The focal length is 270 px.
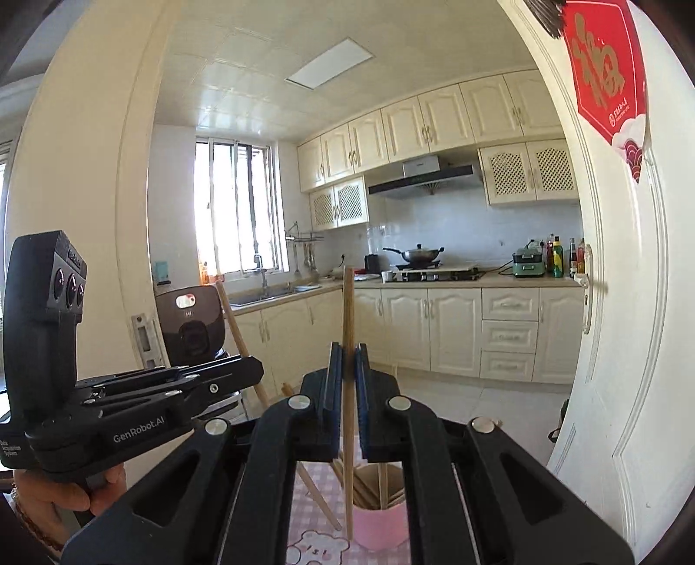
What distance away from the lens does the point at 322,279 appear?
108.57 inches

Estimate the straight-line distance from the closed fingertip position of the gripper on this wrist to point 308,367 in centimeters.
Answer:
204.8

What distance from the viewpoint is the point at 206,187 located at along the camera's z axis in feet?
6.655

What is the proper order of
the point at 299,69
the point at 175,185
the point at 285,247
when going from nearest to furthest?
1. the point at 299,69
2. the point at 175,185
3. the point at 285,247

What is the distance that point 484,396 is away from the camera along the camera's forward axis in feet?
5.007

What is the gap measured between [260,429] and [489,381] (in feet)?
6.610

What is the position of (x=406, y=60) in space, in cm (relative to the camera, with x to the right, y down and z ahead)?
(40.1, -149.7, 131.2)

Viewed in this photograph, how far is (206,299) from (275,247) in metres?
1.807

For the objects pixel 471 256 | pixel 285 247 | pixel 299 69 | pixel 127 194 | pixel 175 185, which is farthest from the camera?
pixel 285 247

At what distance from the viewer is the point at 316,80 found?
1.515 meters

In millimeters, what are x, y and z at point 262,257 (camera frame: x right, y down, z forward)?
(-812, -249, 2483)

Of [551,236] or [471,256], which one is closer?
[551,236]

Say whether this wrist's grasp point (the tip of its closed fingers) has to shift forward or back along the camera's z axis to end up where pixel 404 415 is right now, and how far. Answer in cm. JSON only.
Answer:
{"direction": "back", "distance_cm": 5.6}

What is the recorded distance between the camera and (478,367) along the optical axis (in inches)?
66.21

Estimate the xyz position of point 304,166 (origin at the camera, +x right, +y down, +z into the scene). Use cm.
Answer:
(-45.6, -125.1, 266.7)

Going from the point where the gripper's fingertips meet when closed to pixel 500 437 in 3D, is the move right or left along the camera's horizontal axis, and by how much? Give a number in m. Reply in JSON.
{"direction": "right", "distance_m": 0.043}

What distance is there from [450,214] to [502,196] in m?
0.587

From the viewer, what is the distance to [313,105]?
1.905 m

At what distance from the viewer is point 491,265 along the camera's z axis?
1.990 m

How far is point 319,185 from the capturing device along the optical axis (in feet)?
8.452

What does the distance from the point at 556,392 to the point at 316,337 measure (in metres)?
1.877

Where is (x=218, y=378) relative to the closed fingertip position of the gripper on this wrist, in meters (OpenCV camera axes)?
(-0.072, 0.016, 0.000)

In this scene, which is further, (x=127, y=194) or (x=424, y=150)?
(x=424, y=150)

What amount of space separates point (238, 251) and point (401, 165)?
1.611 m

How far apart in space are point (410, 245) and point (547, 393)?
174.3 centimetres

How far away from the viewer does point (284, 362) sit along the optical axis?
1863 mm

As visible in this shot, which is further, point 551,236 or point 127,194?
point 551,236
